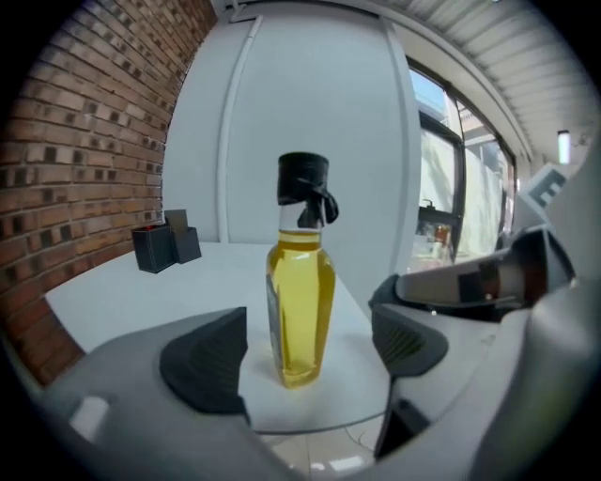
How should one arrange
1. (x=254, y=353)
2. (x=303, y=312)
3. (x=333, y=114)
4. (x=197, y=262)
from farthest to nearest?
(x=333, y=114)
(x=197, y=262)
(x=254, y=353)
(x=303, y=312)

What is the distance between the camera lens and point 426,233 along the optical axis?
1015 mm

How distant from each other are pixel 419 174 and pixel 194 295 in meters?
0.990

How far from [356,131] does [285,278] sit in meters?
0.744

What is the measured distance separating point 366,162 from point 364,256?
45.7 cm

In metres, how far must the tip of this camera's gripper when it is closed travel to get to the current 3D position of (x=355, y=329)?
0.138

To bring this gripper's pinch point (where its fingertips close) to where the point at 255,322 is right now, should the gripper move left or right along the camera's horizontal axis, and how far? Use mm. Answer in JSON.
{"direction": "left", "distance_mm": 86}

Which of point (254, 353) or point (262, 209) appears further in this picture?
point (262, 209)

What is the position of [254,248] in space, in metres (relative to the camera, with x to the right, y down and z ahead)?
(-0.210, 0.043, 0.560)

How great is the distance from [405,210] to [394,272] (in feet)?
1.077

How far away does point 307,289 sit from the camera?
80mm

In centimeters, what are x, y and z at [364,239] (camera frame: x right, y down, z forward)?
(29.2, 0.5, 65.9)

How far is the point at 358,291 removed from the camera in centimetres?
72.2

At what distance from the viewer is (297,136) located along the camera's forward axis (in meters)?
0.542

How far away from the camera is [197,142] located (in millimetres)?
504

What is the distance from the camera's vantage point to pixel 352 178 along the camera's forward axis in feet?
1.954

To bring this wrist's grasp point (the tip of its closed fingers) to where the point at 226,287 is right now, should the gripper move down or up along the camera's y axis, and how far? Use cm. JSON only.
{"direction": "down", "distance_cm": 5.5}

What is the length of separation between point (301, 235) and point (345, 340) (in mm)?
174

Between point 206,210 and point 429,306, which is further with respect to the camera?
point 206,210

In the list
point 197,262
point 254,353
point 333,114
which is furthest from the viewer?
point 333,114

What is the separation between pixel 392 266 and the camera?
0.683 metres

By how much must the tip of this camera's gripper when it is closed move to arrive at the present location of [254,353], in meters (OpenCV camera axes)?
(-0.074, 0.096, 0.036)

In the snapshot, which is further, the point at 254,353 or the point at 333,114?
the point at 333,114

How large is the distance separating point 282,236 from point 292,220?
0.014 metres

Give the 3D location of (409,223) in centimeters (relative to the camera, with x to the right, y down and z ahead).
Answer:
(53.4, -7.7, 62.1)

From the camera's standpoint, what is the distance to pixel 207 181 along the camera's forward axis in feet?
1.811

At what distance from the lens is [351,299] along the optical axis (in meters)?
0.268
